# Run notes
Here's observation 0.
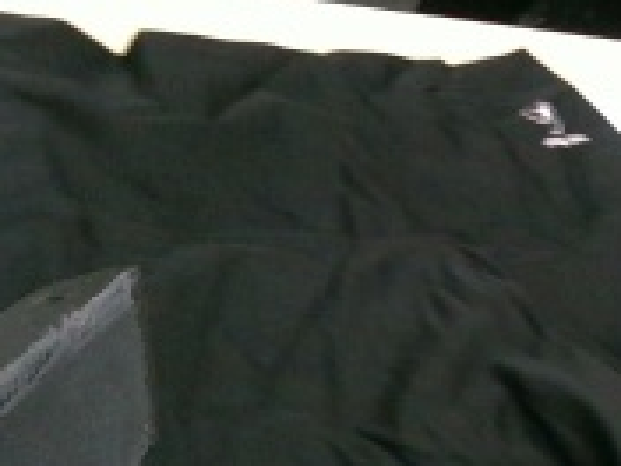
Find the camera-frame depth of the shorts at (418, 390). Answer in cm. 23.9 centimetres
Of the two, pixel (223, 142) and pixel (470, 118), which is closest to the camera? Pixel (223, 142)
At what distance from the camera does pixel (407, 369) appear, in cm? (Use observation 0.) 24.4 centimetres
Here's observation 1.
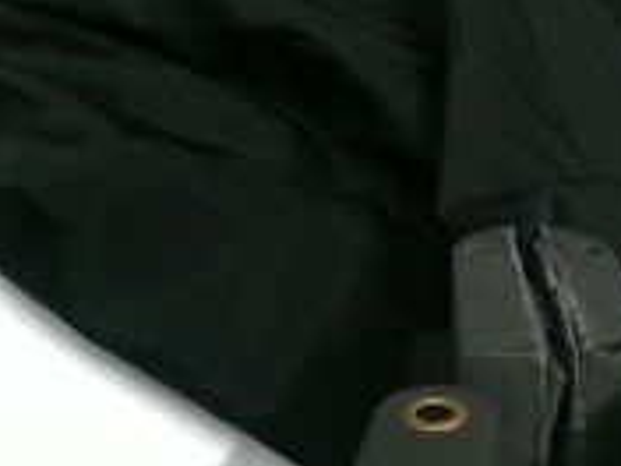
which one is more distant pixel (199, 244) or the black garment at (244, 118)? The black garment at (244, 118)
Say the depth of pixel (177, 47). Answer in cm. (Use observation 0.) 31.4 centimetres
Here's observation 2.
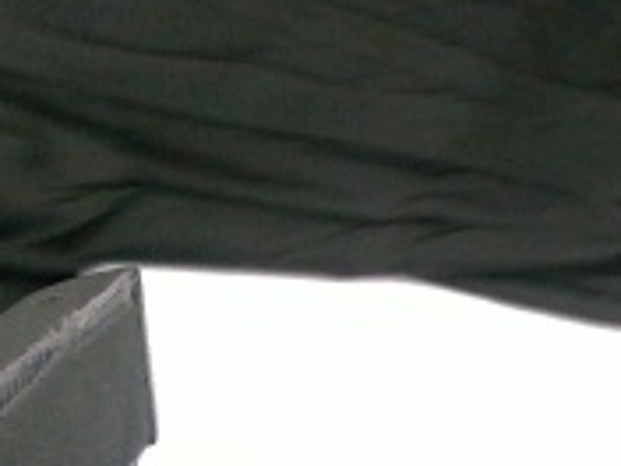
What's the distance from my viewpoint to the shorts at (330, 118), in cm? 23.4 centimetres
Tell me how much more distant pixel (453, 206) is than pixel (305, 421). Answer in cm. 3.7 centimetres
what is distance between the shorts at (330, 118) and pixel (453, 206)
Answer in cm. 4.7 centimetres
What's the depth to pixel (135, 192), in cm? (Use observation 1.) 12.2 centimetres
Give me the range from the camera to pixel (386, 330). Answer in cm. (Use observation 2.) 19.6 centimetres
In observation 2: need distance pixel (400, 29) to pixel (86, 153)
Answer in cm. 11.0 centimetres
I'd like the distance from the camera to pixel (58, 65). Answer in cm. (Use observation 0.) 28.2 centimetres
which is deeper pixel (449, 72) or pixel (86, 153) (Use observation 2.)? Pixel (449, 72)
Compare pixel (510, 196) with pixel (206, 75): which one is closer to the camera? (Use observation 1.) Pixel (510, 196)
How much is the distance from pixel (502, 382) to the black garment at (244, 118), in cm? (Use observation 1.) 8.3 centimetres
